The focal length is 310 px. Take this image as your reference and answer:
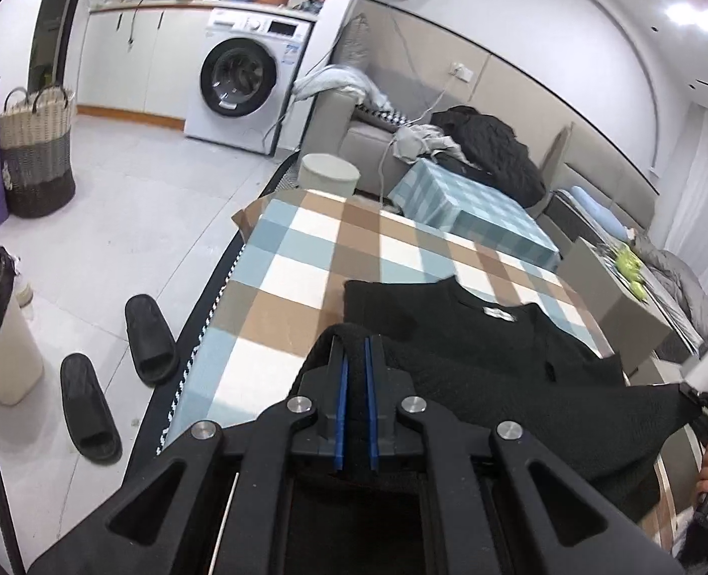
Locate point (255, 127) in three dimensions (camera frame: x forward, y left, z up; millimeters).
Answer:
(1896, 709, 1128)

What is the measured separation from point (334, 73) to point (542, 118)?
6.713 feet

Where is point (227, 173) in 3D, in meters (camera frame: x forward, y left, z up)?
(1.677, 0.780, 0.685)

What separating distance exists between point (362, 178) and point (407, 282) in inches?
62.44

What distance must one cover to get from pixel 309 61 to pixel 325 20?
0.33 m

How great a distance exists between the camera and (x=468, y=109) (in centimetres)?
206.8

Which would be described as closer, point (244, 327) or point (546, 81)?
point (244, 327)

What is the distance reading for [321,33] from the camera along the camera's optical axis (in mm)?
1553

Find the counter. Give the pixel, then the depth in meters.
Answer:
(315, 249), 0.459 meters

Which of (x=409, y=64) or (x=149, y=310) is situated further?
(x=409, y=64)

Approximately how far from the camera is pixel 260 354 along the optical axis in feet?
0.97

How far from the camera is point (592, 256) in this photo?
1.00 meters

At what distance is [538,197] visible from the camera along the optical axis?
5.843 feet

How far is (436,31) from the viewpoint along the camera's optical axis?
1881mm

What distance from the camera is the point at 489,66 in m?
2.01

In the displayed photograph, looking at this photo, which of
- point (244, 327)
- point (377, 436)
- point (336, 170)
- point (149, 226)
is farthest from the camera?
point (336, 170)

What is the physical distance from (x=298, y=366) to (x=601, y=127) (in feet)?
11.78

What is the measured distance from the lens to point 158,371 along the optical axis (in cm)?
68.9
